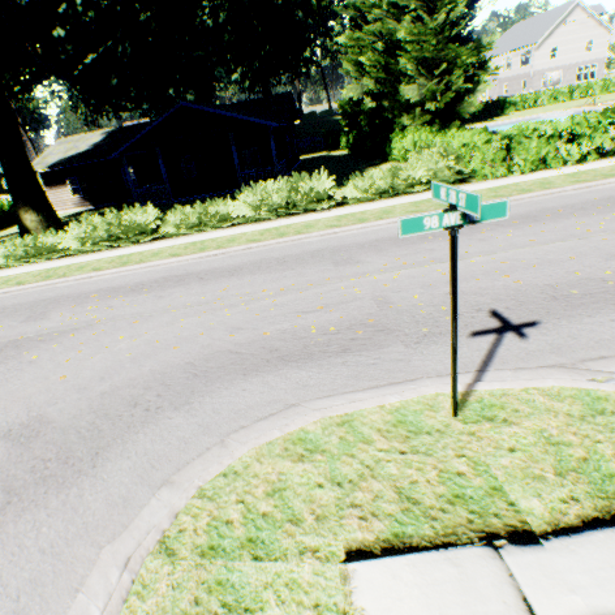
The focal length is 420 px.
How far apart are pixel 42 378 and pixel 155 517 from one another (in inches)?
177

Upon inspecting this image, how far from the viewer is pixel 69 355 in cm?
779

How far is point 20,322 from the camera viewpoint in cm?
1002

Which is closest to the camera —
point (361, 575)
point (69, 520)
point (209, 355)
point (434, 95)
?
point (361, 575)

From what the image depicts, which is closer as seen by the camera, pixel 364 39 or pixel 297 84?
pixel 364 39

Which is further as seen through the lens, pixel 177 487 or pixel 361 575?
pixel 177 487

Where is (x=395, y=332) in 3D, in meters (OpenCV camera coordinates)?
(1.40, 0.41, 6.87)

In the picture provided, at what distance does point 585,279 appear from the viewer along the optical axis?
7.64 meters

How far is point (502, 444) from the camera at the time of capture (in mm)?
4269

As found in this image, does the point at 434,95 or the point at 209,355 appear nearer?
the point at 209,355

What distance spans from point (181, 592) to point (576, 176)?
16.8 m

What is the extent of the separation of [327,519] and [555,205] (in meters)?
12.0

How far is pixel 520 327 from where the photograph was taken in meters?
6.45

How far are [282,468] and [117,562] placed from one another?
1.72 metres

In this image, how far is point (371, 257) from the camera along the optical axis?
10573mm

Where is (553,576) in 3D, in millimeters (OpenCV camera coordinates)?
(1727, 1908, 3092)

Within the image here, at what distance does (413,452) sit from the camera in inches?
170

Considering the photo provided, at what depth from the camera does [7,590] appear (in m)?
3.49

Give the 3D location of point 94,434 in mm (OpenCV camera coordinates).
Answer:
(-2867, 1706, 5386)

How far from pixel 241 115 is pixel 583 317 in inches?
909

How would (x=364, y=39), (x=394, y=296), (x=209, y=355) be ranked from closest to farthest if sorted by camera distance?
(x=209, y=355), (x=394, y=296), (x=364, y=39)

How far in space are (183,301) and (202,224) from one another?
290 inches

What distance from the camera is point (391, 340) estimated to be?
6666 mm
